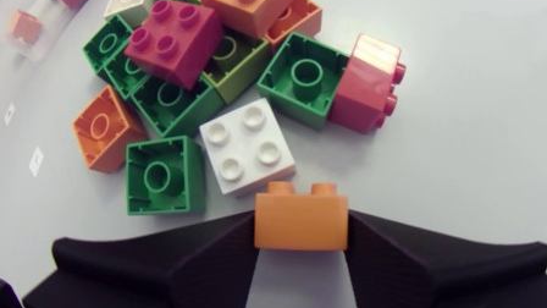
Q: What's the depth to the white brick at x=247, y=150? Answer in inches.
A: 4.3 in or so.
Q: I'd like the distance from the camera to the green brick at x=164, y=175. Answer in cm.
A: Depth: 11.5 cm.
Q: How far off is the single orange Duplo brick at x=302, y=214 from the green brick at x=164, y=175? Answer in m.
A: Close to 0.067 m.
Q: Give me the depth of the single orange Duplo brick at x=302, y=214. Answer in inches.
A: 3.6 in from the camera.
